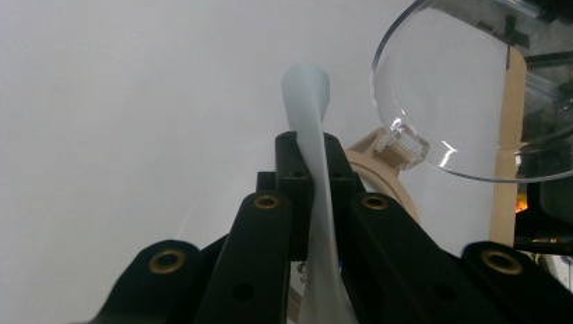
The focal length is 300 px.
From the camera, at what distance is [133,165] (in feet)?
0.68

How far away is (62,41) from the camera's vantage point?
21.9cm

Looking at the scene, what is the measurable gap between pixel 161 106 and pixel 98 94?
0.143ft

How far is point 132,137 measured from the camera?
0.21 m

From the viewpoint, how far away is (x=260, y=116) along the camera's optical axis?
240 millimetres

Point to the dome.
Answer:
(468,94)

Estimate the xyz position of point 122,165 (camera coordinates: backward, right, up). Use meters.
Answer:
(-0.206, -0.113, -0.002)

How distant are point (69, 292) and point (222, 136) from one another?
13.7cm

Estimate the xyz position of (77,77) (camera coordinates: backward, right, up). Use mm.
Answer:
(-214, -150, 61)

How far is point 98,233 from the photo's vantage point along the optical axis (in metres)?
0.19

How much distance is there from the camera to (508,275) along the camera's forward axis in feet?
0.19

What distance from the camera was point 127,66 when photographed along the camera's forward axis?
22.5 cm

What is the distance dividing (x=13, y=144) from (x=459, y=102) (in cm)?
35.9

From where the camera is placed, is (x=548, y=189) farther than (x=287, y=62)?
Yes

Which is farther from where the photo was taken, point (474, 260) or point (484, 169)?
point (484, 169)

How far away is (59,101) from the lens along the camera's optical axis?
0.21 meters

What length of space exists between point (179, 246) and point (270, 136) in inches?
6.94

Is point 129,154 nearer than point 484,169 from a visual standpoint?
No
